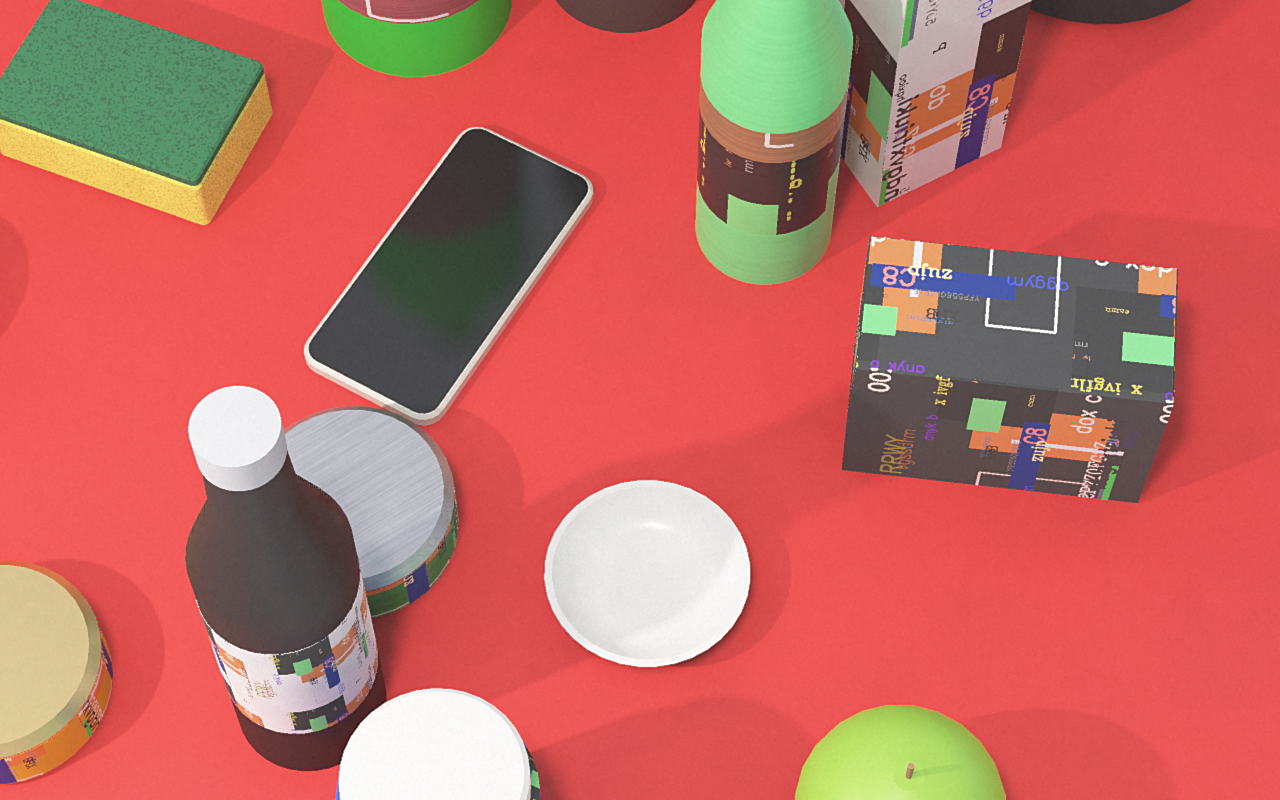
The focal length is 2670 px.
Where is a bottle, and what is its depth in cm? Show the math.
Location: (279, 588)
Opposite edges: (197, 604), (356, 551)
Apparent size = sqrt((356 - 197)^2 + (604 - 551)^2) = 168 px
Physical size: about 5.9 cm
Distance from the camera = focal length * physical size / apparent size = 2670 * 5.9 / 168 = 93.8 cm
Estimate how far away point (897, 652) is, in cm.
107.8
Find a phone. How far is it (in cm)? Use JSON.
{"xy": [449, 275], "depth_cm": 115.5}
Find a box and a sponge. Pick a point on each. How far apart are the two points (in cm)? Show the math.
Box: at (1011, 369), depth: about 104.1 cm
Sponge: at (132, 108), depth: about 116.2 cm
Offset across the image: about 38.4 cm
Depth offset = 116.2 - 104.1 = 12.1 cm
Straight-line distance = sqrt(offset across the image^2 + depth offset^2) = sqrt(38.4^2 + 12.1^2) = 40.3 cm
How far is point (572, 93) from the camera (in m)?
1.212
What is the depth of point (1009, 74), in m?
1.145
